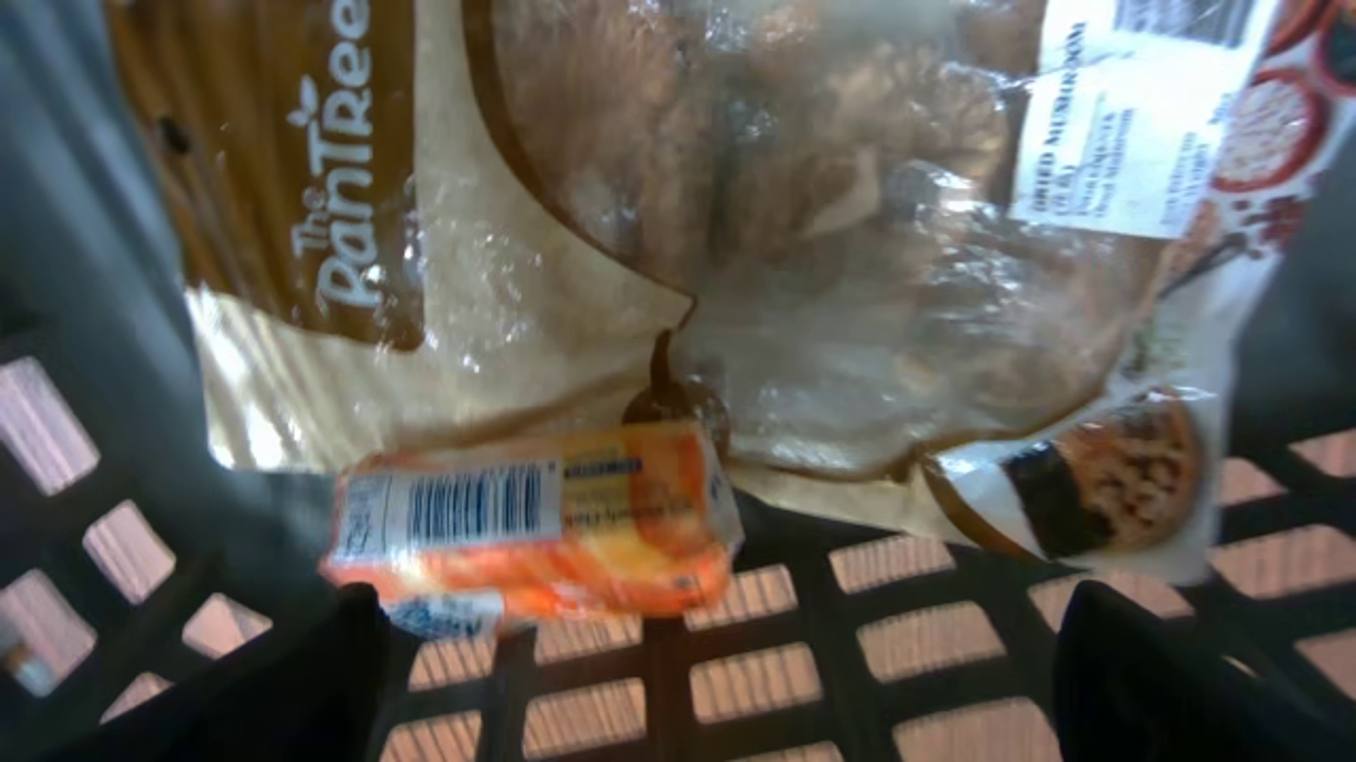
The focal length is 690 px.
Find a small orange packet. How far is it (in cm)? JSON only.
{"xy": [577, 525], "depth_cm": 12.1}
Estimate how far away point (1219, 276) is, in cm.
13.0
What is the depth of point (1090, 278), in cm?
12.6
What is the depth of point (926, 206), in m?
0.122
